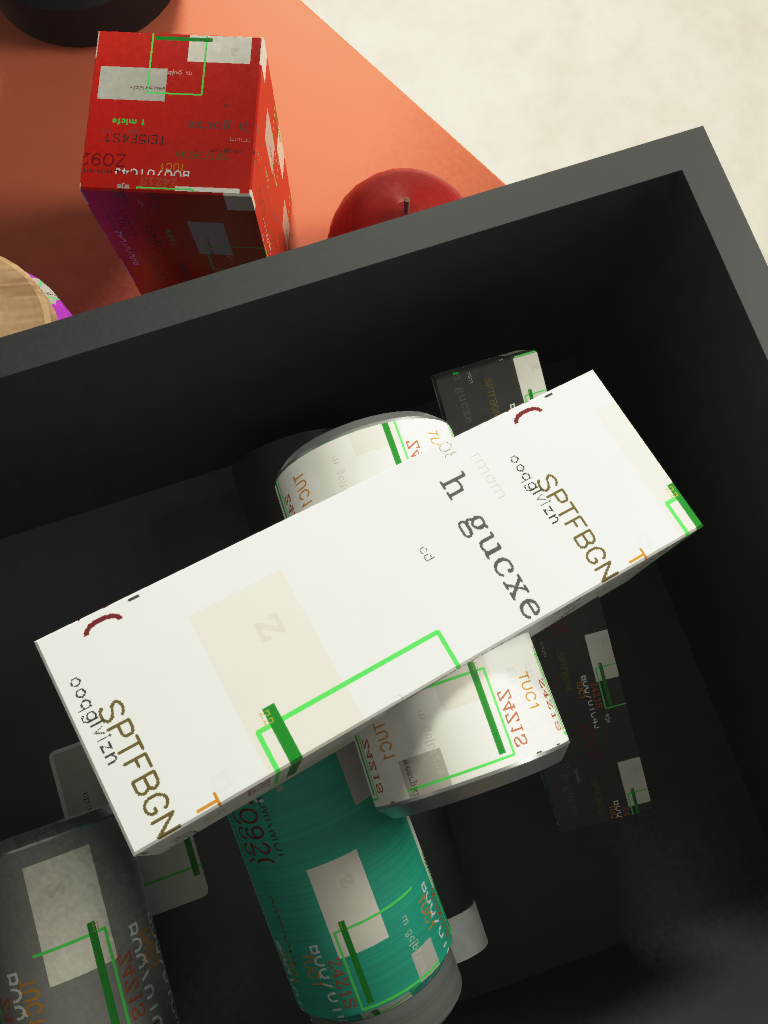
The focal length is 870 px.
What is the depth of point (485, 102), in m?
1.18
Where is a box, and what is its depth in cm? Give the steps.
Location: (356, 608)
Opposite edges: (86, 753), (664, 471)
Apparent size = sqrt((664 - 86)^2 + (753 - 471)^2) = 643 px
Real size: about 19.6 cm
Depth = focal length * real size / apparent size = 870 * 19.6 / 643 = 26.5 cm
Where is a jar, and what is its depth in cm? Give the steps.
Location: (348, 899)
Opposite edges: (270, 929), (428, 871)
Apparent size = sqrt((428 - 270)^2 + (929 - 871)^2) = 168 px
Real size: about 6.1 cm
Depth = focal length * real size / apparent size = 870 * 6.1 / 168 = 31.6 cm
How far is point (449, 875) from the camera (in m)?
0.36
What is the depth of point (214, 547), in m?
0.44
